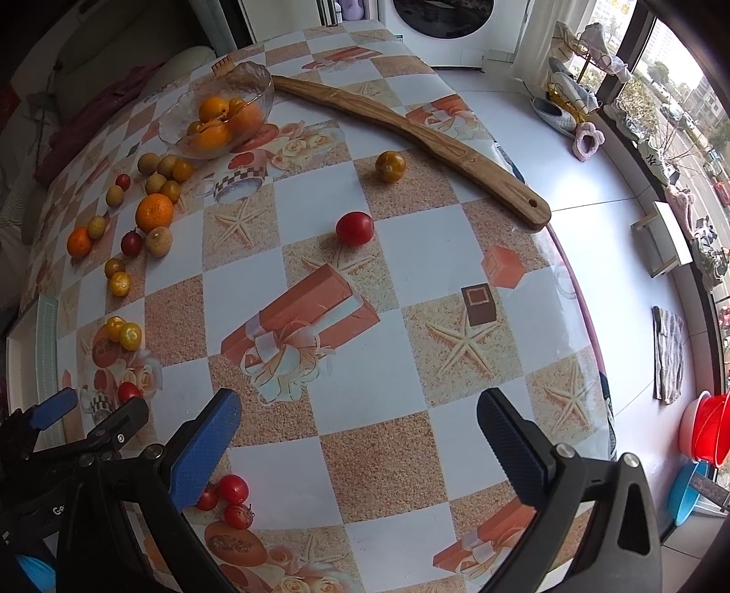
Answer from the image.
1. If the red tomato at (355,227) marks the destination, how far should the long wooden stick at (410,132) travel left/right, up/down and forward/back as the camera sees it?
4.5 cm left; 9.5 cm down; 2.6 cm back
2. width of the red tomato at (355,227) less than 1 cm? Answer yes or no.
No
